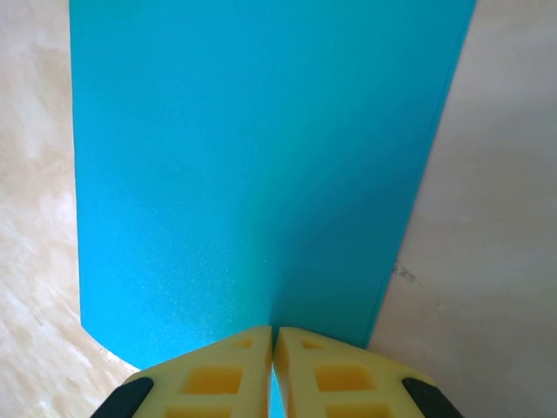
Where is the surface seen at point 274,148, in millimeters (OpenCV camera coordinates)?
(-1, -14, 74)

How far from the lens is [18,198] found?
13.1cm

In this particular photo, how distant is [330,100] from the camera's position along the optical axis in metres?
0.067

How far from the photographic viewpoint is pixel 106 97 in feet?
0.304

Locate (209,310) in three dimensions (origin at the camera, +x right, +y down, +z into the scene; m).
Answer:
(-0.020, 0.028, 0.097)

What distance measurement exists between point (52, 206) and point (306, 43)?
10.8 cm

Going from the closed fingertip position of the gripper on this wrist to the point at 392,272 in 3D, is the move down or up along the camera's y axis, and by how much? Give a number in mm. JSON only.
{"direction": "up", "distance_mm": 23}

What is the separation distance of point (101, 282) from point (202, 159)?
6.8 cm

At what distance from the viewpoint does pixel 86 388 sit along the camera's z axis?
0.152m

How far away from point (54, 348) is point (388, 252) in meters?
0.161

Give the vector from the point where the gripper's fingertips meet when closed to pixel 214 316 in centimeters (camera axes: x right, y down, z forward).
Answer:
(-1.9, -0.6, 0.4)

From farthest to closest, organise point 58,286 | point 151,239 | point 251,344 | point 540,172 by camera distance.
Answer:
1. point 58,286
2. point 151,239
3. point 251,344
4. point 540,172

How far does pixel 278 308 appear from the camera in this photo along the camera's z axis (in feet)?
0.280

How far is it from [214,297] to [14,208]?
10.0 centimetres

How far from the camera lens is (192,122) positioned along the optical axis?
8.2 centimetres

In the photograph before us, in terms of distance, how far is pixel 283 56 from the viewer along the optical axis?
69 millimetres

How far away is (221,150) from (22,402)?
0.708 ft

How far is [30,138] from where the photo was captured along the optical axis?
0.382ft

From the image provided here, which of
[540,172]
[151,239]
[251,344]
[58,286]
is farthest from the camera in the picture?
[58,286]

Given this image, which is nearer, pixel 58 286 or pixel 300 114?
pixel 300 114

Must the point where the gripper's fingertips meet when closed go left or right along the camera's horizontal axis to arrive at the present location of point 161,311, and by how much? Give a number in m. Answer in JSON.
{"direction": "left", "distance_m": 0.038}

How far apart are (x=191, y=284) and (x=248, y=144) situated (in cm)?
4.6

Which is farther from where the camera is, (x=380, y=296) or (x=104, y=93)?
(x=104, y=93)

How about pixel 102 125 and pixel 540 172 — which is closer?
pixel 540 172

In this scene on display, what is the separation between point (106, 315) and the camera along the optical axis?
124 millimetres

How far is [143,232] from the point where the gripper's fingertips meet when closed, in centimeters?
5.1

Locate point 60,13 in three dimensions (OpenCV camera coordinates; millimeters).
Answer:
(-60, -55, 93)
